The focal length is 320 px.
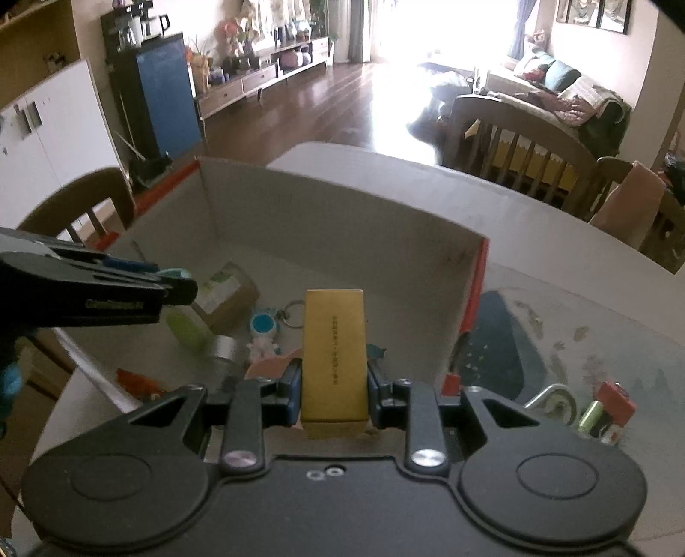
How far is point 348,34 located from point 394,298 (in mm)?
4784

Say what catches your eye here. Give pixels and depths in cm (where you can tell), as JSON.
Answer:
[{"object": "green battery", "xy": [593, 414], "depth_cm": 21.5}, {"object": "cardboard box", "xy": [343, 214], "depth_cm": 26.3}, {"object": "metal ring", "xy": [552, 401]}, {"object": "white table", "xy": [557, 240], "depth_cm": 37.9}, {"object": "blue charm", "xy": [263, 324], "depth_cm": 27.5}, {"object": "yellow box", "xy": [335, 351], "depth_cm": 13.5}]

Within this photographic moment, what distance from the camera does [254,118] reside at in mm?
2394

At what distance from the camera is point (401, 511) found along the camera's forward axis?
0.044 meters

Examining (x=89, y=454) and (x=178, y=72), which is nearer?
(x=89, y=454)

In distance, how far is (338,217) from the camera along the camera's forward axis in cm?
26.7

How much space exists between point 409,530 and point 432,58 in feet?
11.288

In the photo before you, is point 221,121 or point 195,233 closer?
point 195,233

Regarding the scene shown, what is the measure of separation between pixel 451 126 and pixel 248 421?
960mm

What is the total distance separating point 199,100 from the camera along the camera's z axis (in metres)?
1.886

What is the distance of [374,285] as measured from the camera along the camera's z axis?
30.7 cm

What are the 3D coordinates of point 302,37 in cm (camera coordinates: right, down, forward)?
(-39.9, -303.9, 287.5)

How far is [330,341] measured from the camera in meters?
0.138

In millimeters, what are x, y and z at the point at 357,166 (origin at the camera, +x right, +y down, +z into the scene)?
(32, -194, 464)

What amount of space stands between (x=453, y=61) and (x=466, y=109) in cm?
265.2

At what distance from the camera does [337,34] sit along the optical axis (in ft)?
10.913

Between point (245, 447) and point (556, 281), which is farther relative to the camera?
point (556, 281)

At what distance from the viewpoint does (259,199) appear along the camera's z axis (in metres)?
0.292
